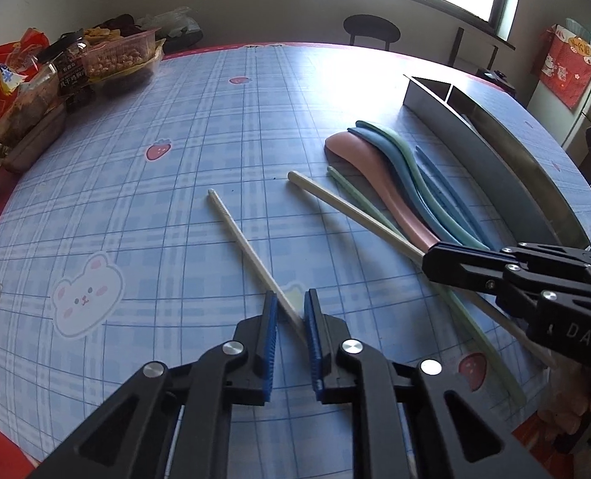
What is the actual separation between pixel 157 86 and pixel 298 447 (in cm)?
42.4

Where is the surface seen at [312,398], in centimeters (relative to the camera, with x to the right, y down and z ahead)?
(0.8, 7.6, 10.5)

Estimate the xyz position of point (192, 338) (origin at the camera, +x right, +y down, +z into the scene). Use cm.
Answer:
(-5.2, 5.1, 11.7)

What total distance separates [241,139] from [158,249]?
0.12 metres

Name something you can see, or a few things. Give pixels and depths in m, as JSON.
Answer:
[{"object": "thin white chopstick", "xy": [243, 240], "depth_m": 0.149}]

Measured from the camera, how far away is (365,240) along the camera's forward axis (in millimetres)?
157

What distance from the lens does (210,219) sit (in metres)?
0.16

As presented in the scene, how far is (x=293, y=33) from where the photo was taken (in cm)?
88.8

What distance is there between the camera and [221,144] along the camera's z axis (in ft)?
0.66

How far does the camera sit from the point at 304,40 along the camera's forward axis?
0.93m

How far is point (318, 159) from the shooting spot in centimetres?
19.6

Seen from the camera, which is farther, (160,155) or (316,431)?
(160,155)

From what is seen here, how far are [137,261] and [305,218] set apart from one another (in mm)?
111

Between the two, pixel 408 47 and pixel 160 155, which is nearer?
pixel 160 155

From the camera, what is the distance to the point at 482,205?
0.18 m

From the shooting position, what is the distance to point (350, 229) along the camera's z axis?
0.526ft

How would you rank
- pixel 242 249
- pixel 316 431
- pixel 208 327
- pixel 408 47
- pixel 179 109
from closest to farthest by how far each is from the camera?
pixel 316 431 → pixel 208 327 → pixel 242 249 → pixel 179 109 → pixel 408 47

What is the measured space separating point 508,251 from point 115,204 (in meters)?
0.26
